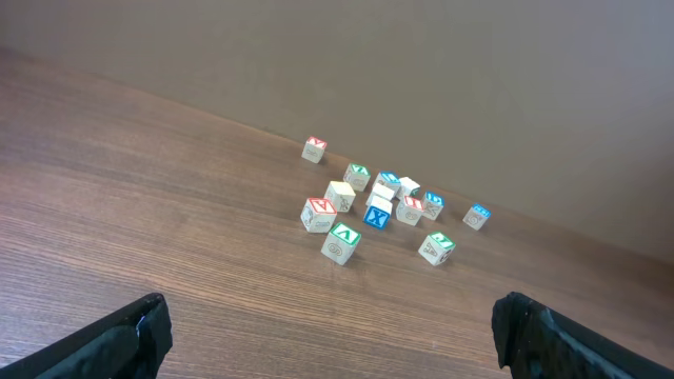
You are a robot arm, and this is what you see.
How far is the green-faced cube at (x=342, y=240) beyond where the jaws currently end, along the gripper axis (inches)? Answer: 9
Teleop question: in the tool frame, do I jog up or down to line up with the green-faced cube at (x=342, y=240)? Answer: down
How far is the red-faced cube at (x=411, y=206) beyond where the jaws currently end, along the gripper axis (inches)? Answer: 14
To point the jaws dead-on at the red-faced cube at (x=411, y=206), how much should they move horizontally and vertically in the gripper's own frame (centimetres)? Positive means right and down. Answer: +11, +17
